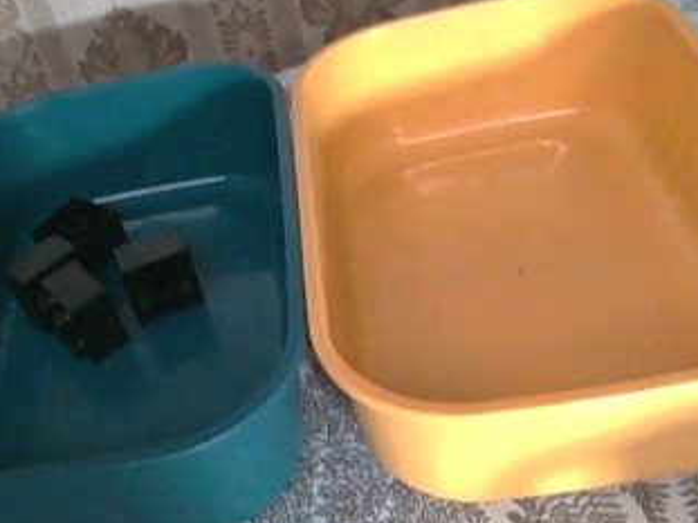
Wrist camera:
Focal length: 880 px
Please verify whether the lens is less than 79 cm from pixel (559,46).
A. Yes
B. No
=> A
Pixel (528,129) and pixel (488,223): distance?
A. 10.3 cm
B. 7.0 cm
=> B
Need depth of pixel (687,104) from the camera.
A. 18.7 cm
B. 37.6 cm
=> B
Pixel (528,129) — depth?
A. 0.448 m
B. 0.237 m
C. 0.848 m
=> A
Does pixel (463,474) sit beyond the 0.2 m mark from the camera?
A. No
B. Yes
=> B
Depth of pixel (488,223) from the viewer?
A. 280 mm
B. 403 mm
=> B
